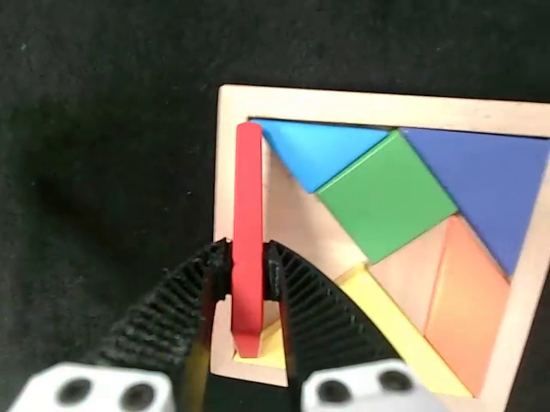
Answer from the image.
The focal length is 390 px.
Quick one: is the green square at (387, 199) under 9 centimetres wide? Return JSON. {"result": true}
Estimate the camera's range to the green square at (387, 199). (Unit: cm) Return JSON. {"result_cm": 14.5}
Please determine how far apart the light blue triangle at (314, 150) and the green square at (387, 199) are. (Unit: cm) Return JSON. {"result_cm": 3.3}
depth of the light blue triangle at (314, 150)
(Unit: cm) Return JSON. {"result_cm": 14.5}
